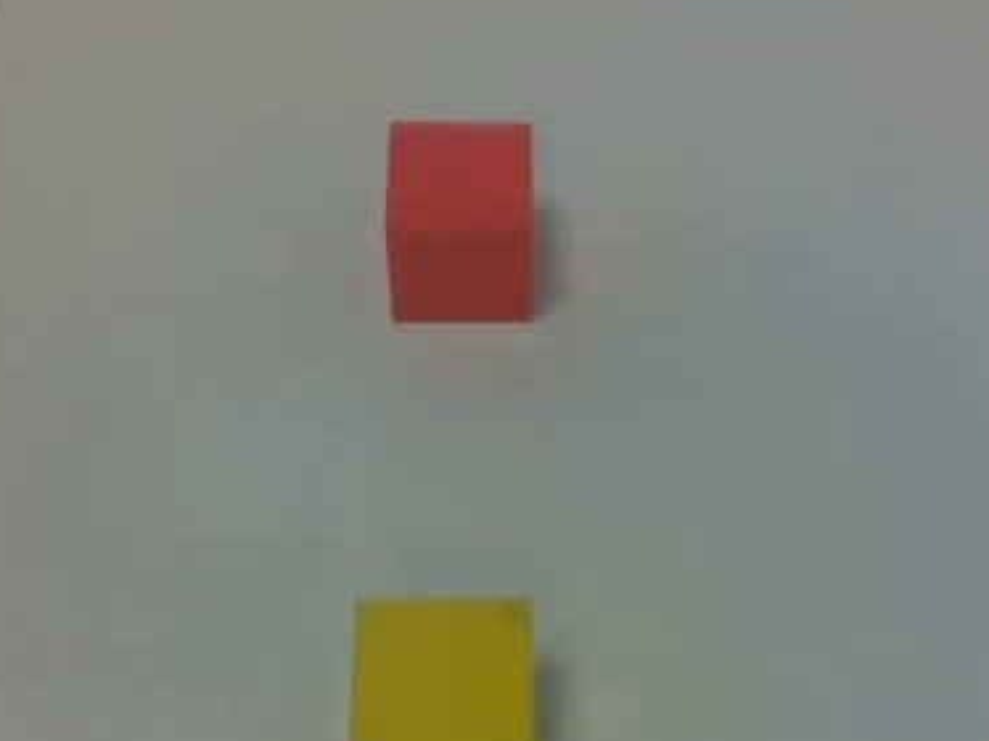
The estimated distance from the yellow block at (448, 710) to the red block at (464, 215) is 6 inches.
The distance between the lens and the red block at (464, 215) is 17 inches.
